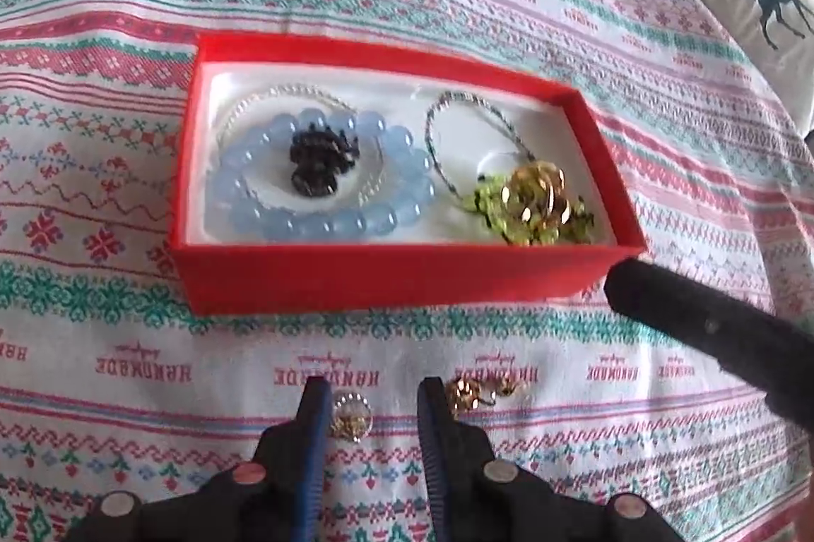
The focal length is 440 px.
Query: From what you can see, is the small black hair clip narrow enough to fit between fingers opened to 5 centimeters? Write 1 for yes and 0 for no.
Result: 1
Query: Say whether the red box seen at (391, 276) appears up or down from the small round sparkly earring in the image.
Result: up
Query: what move in the camera's directions, left/right, up/down and forward/back, gets the small round sparkly earring seen at (351, 418) to where the small black hair clip seen at (320, 164) is? [centimeters] Use signs: + is right and down and forward.
Result: (-0.9, -8.9, -1.5)
